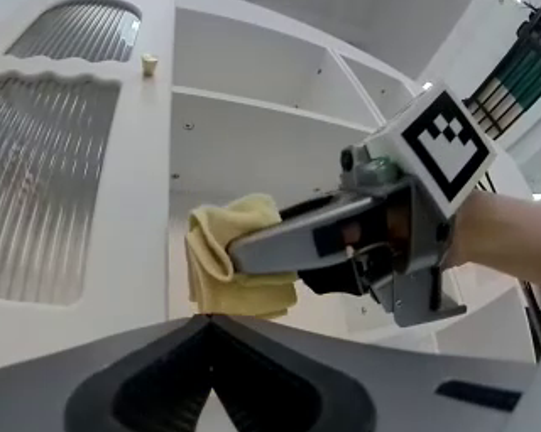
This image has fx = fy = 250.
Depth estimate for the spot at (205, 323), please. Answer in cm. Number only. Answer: 10.2
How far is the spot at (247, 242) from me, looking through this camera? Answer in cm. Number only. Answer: 16.8
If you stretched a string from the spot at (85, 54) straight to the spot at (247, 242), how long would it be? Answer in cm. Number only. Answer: 32.2
